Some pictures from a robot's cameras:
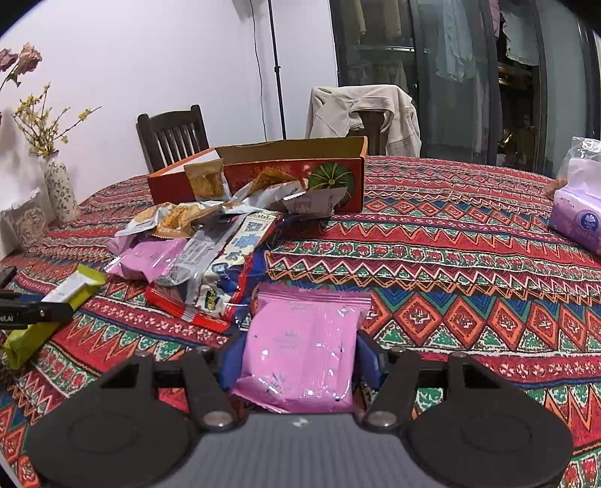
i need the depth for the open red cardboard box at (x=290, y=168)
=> Approx. 319mm.
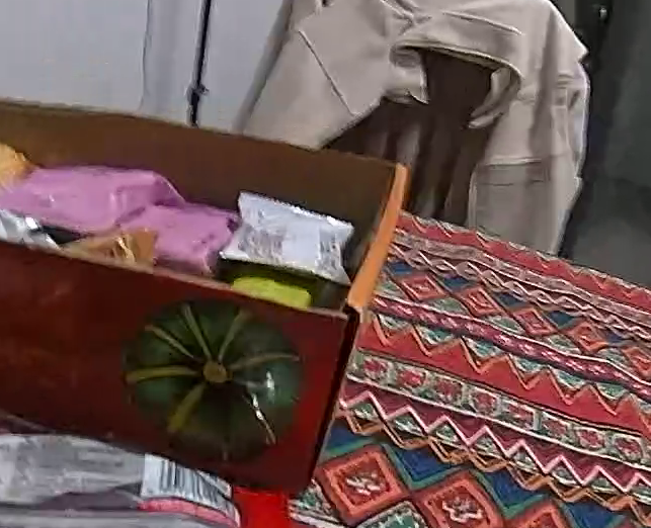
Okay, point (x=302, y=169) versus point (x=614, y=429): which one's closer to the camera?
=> Point (x=614, y=429).
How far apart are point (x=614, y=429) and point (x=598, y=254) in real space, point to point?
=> Approx. 1921mm.
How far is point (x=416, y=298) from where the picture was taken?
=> Approx. 425mm.
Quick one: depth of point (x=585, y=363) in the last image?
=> Approx. 393mm.
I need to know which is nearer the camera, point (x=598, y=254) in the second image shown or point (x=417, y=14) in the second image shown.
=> Point (x=417, y=14) in the second image shown.
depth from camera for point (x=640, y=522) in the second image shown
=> Approx. 266mm.
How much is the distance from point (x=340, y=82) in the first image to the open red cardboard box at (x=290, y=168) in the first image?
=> Approx. 1786mm.
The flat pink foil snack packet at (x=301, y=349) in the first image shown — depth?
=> Approx. 121mm.
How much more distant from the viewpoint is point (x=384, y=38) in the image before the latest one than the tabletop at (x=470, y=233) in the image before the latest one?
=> Approx. 1213mm.
